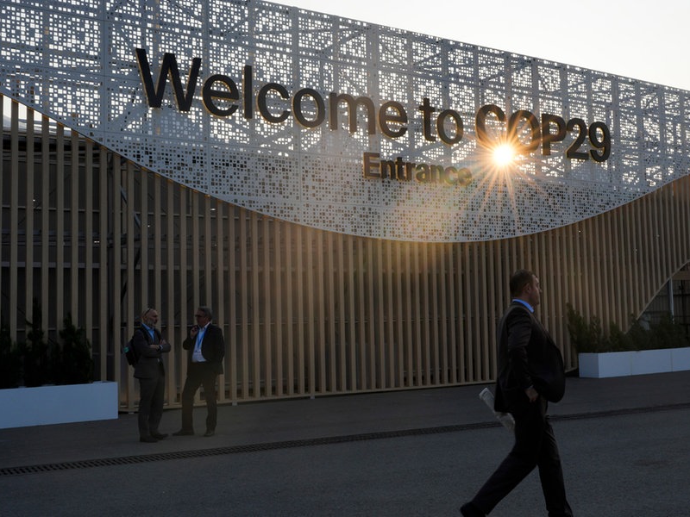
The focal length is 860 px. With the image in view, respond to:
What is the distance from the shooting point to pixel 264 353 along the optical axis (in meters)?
17.3

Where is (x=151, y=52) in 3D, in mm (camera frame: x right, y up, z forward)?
(-3296, 3505, 14857)

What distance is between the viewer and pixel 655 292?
71.0ft

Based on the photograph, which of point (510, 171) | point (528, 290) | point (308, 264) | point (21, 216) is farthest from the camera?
point (21, 216)

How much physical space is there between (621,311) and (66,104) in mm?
13733

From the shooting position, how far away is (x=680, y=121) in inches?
876

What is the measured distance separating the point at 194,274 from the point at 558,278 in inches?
352

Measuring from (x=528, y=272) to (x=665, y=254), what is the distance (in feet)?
57.4

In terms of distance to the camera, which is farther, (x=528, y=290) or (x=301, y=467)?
(x=301, y=467)

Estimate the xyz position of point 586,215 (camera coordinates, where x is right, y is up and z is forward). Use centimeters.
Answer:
(568, 101, 2019)

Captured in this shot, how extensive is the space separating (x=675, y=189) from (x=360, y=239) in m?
9.95

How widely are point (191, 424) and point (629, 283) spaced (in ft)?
44.5

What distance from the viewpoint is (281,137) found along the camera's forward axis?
52.8 ft

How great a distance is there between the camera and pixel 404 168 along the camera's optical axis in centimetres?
1759

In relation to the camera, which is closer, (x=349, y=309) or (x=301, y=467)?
(x=301, y=467)

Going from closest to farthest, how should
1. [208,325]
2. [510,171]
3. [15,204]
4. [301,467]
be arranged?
[301,467] < [208,325] < [15,204] < [510,171]

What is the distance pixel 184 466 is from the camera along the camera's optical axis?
861 centimetres

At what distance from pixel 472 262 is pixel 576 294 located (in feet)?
10.4

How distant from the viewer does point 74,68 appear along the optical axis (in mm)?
14096

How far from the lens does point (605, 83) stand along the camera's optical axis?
20964 millimetres

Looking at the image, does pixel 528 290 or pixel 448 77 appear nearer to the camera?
pixel 528 290

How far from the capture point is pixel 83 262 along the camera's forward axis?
68.7ft

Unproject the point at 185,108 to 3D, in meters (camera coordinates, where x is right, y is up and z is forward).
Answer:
(-2.75, 2.60, 15.06)
